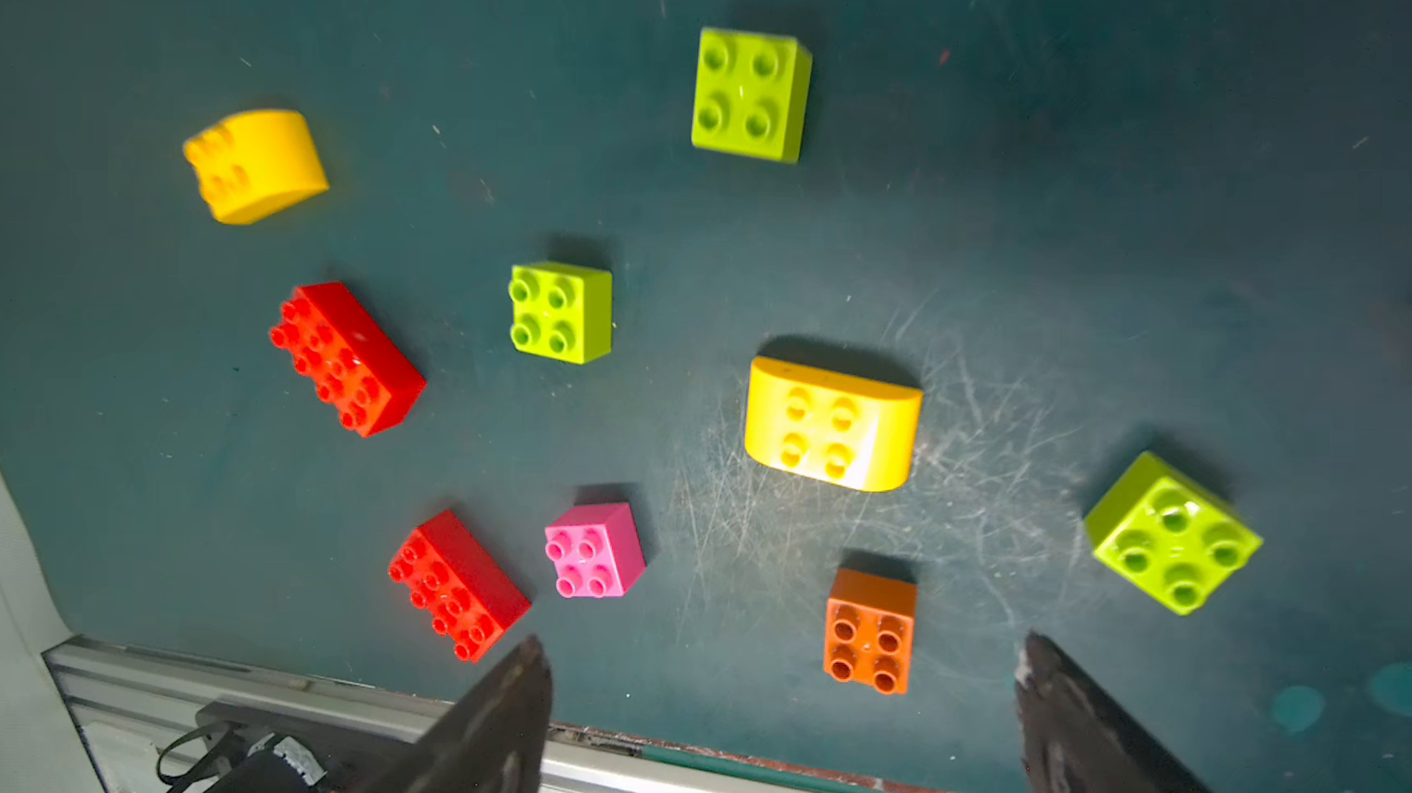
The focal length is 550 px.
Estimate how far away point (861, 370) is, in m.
0.197
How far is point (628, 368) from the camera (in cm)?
22.6
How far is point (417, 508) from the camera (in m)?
0.284
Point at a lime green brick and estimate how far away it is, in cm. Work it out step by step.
Location: (1167, 532)
Opposite edges: (1135, 583), (1203, 489)
Span in pixels = √((1203 - 1135)² + (583 - 489)²) = 116 px
Actual span ≈ 3.3 cm
Depth = focal length · actual span / span in pixels = 550 · 3.3 / 116 = 15.6 cm
